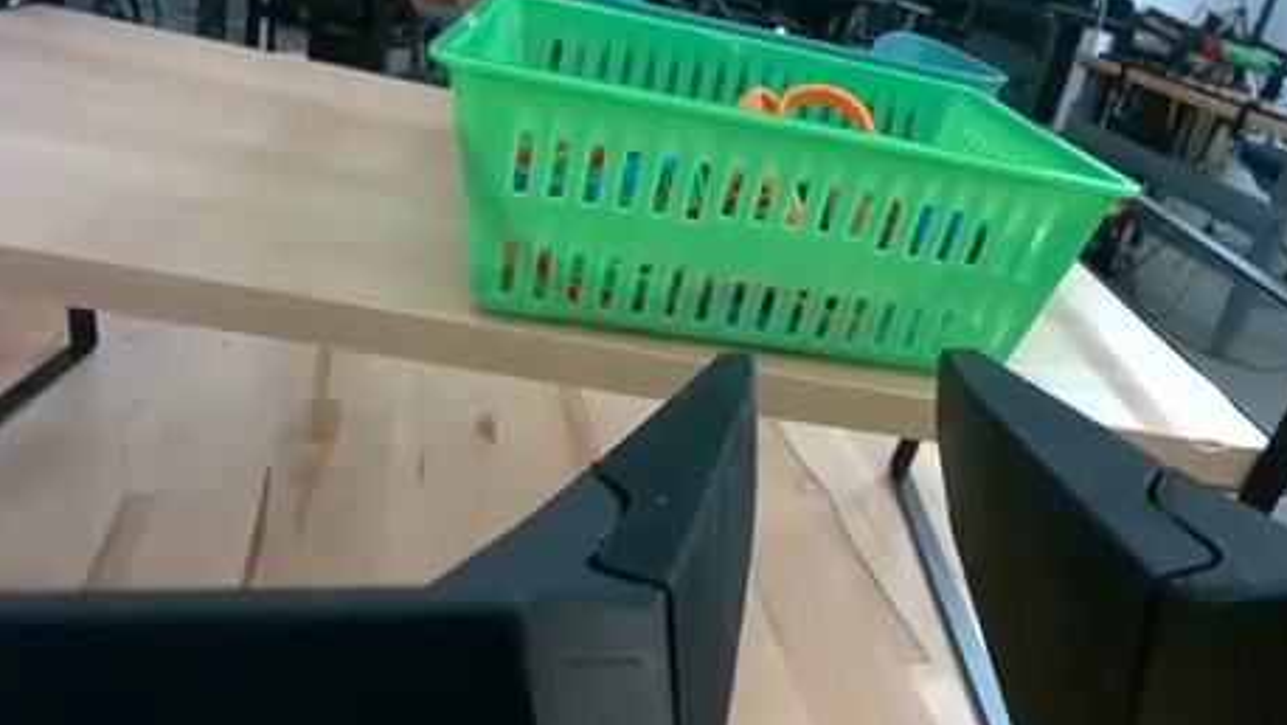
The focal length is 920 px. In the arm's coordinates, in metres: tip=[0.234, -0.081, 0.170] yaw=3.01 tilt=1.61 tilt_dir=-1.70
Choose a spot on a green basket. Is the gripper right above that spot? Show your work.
Green basket: at (760, 209)
Where the gripper would land: below the picture
Offset right in the picture ≈ -0.013 m
Offset up in the picture ≈ 0.092 m
Picture right, in the arm's axes = (cos(yaw), sin(yaw)) = (cos(3.01), sin(3.01)) = (-0.991, 0.131)
Picture up, in the arm's axes = (-sin(yaw), cos(yaw)) = (-0.131, -0.991)
Move = offset right * picture right + offset up * picture up = -0.013 * (-0.991, 0.131) + 0.092 * (-0.131, -0.991) = (0.001, -0.093) m
Target = tip + move = (0.234, -0.081) + (0.001, -0.093) = (0.235, -0.174) m
Distance to move = sqrt(0.001^2 + (-0.093)^2) = 0.093 m
Lined up (within 0.02 m)? 0.093 >= 0.02, so no
